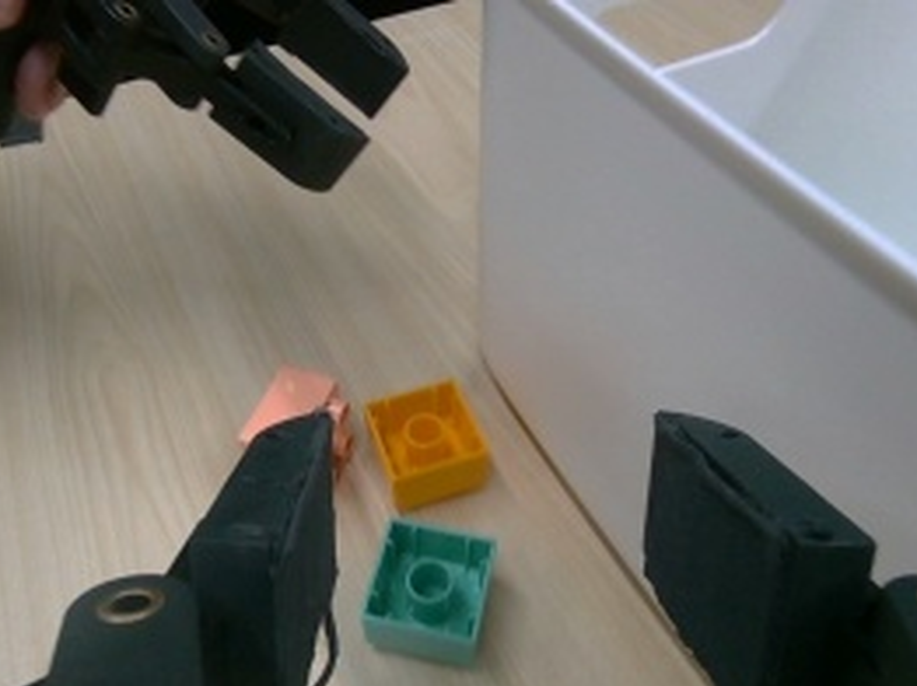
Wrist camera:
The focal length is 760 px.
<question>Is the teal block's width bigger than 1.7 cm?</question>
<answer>yes</answer>
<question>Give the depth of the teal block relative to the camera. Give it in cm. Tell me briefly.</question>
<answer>It's roughly 21.6 cm from the lens.</answer>
